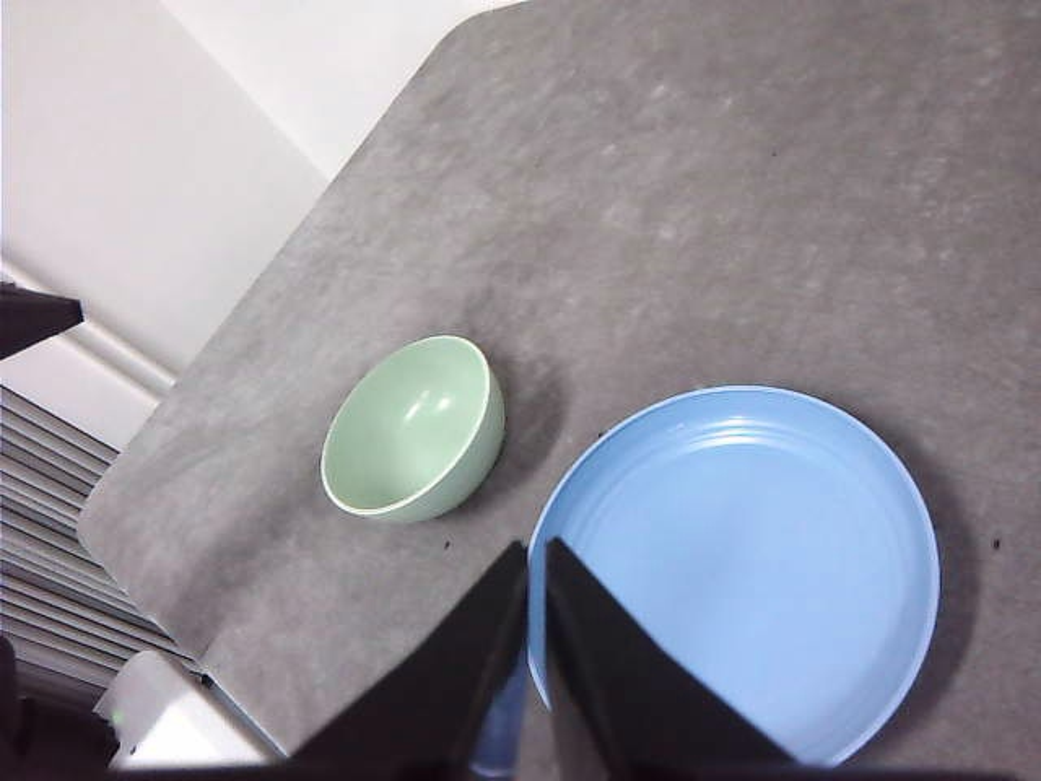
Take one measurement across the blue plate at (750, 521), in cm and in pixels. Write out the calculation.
True span ≈ 19.3 cm
Edges: (540, 518), (936, 608)
Apparent span = √((936 − 540)² + (608 − 518)²) = 406 px
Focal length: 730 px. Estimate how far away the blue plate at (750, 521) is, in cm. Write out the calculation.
Distance = focal length × true span / apparent span = 730 × 19.3 / 406 = 34.7 cm
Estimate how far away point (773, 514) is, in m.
0.370
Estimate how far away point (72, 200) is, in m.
1.223
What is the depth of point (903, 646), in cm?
29.8
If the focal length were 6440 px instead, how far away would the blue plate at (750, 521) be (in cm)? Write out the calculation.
Distance = focal length × true span / apparent span = 6440 × 19.3 / 406 = 306.1 cm
